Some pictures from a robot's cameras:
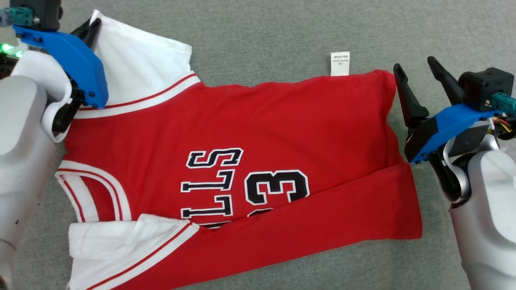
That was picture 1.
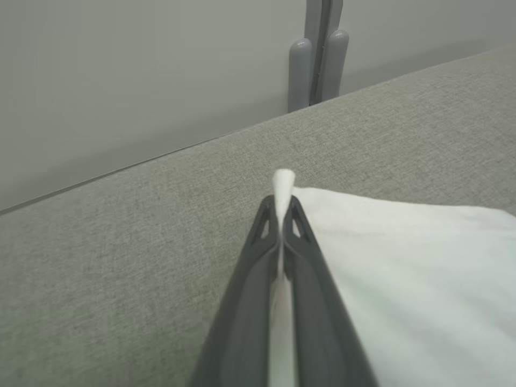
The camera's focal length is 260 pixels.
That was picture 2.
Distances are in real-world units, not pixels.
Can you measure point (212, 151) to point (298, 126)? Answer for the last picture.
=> around 6.0 centimeters
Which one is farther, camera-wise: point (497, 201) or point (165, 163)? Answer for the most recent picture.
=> point (165, 163)
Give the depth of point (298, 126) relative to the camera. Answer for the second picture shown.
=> around 17.7 centimeters
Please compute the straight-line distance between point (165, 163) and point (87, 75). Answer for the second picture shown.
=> around 28.3 centimeters
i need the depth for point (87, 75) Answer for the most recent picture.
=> around 35.9 centimeters
